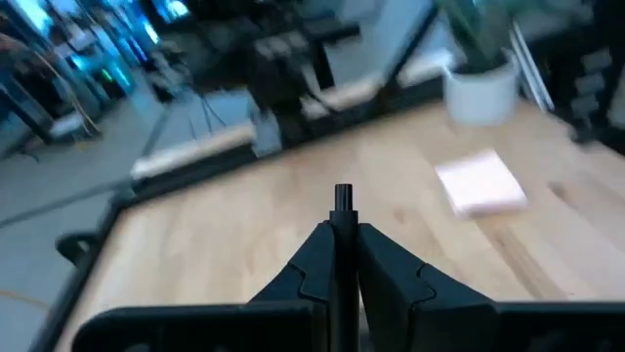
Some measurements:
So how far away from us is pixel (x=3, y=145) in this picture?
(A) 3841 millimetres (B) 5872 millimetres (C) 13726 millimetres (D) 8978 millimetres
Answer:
A
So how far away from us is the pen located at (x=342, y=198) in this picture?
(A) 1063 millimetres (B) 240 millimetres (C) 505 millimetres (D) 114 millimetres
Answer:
D
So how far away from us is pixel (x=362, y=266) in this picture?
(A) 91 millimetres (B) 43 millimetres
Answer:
A
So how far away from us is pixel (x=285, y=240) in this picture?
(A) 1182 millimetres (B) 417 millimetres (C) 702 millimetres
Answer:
B
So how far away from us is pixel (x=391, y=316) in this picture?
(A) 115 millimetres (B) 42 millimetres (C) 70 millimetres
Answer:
C
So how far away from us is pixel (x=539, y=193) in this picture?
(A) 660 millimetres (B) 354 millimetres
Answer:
B
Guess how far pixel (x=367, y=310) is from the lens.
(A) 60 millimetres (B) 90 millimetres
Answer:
B
